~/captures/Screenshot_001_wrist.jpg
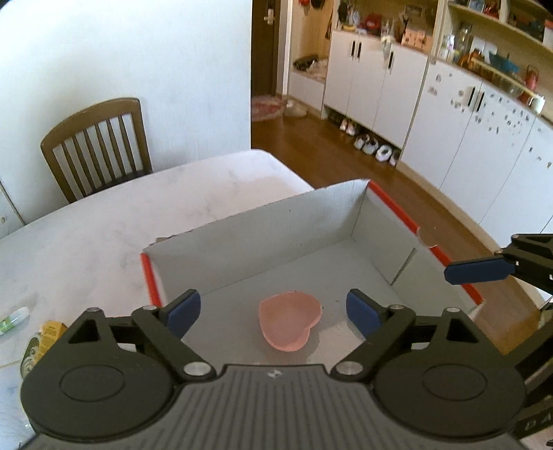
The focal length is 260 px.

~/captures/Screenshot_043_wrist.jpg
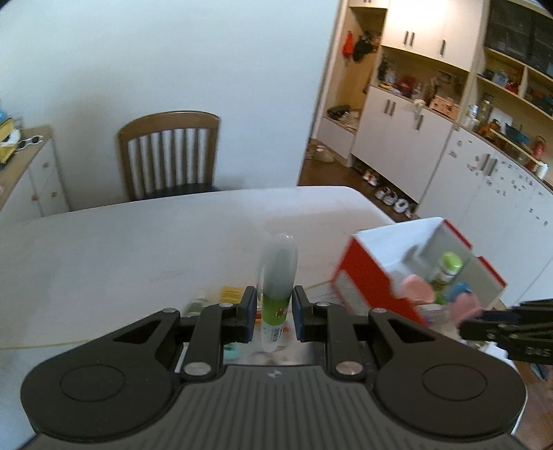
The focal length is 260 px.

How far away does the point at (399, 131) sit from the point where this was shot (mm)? 2033 millimeters.
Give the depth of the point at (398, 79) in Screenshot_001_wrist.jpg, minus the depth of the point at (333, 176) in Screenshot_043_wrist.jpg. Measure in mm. -1045 millimeters.
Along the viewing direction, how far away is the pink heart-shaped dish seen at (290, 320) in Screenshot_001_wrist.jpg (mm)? 278 millimeters.
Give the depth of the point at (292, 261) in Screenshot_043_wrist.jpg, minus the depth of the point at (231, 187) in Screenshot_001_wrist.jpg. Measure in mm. -328 millimeters.
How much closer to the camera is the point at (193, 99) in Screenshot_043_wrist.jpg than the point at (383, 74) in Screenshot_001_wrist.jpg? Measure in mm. 637 millimeters.
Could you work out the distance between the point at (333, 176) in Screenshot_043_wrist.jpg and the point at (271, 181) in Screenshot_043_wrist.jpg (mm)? 1286 millimeters.
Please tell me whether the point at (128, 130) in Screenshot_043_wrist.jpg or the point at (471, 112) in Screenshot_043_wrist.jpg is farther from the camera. The point at (471, 112) in Screenshot_043_wrist.jpg.
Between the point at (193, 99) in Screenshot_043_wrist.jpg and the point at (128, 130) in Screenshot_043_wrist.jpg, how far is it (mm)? 312 millimeters.
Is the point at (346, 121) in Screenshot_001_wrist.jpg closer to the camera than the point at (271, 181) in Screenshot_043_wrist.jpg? No.
